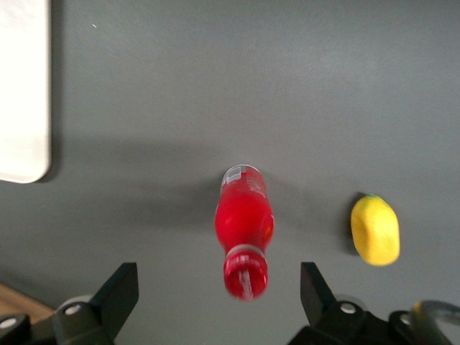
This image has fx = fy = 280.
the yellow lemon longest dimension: 81 mm
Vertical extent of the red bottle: 182 mm
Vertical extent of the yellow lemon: 44 mm
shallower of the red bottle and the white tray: The red bottle
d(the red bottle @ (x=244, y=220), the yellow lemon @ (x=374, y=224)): 186 mm
